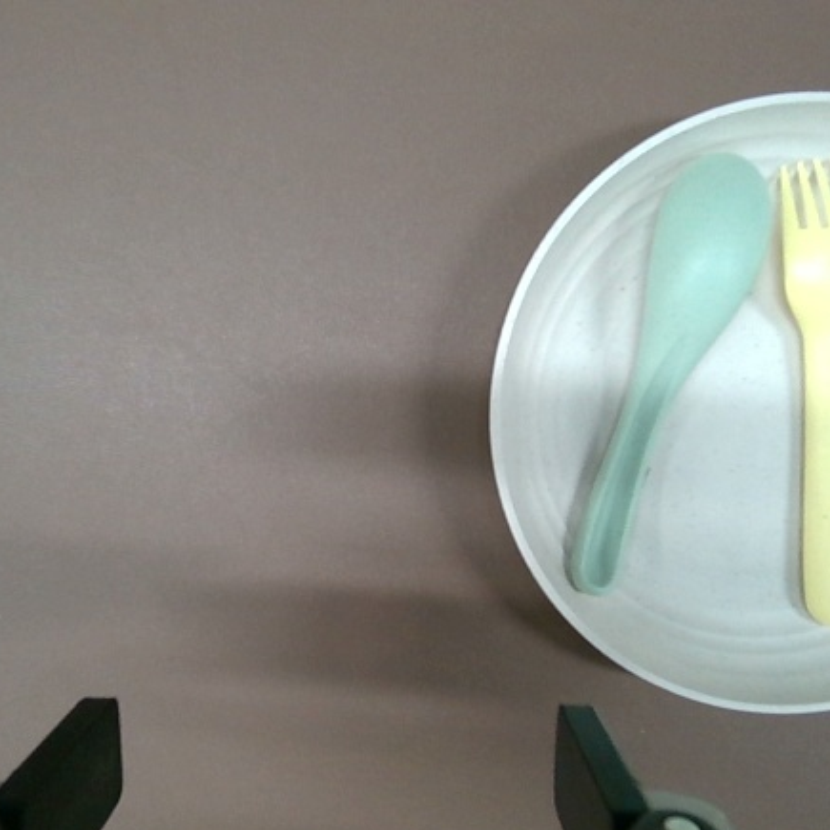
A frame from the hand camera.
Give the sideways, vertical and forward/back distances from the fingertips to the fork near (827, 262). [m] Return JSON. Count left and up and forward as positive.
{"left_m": -0.156, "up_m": 0.122, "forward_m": 0.090}

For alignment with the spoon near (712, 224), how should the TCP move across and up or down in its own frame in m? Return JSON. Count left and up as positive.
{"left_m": -0.115, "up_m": 0.133}

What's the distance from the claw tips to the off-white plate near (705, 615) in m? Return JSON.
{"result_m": 0.163}

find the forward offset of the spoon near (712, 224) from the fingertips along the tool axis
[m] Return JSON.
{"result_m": 0.084}

